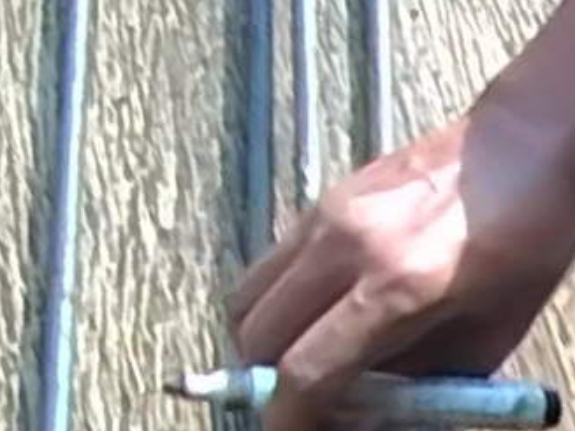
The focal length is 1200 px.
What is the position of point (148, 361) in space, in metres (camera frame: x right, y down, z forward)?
(-0.054, 0.057, 0.467)

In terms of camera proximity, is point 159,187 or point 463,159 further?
point 159,187

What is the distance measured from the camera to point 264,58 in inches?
21.30

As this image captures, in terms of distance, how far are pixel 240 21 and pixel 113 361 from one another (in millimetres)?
178

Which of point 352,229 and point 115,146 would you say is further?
point 115,146

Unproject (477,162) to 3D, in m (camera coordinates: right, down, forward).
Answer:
(0.060, -0.017, 0.387)

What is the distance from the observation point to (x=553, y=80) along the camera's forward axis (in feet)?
1.28

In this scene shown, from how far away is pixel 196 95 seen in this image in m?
0.53

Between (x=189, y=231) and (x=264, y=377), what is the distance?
0.13 m

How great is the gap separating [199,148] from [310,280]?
159 mm

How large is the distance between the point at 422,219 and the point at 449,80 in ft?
0.61

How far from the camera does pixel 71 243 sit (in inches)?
19.14

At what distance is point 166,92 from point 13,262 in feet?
0.35

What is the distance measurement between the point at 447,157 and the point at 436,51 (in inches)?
6.23

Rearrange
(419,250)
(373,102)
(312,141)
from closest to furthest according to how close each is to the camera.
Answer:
(419,250) → (312,141) → (373,102)

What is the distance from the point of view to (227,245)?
0.49m

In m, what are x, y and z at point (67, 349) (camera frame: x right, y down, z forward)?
(-0.085, 0.052, 0.461)

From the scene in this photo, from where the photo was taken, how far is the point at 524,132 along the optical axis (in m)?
0.39

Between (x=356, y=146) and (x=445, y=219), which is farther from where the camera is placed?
(x=356, y=146)

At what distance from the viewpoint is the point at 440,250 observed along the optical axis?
36.5 centimetres

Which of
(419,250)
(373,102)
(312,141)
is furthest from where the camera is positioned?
(373,102)

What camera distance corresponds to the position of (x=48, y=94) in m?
0.53

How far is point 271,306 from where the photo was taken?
1.258 ft
